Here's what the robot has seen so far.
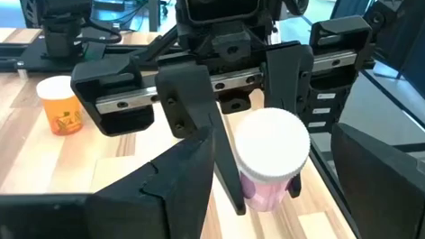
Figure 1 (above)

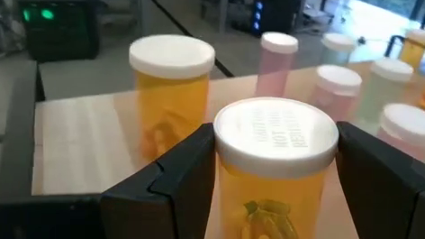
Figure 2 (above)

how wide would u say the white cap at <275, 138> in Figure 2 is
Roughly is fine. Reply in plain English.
The white cap at <275, 138> in Figure 2 has a width of 41 millimetres.

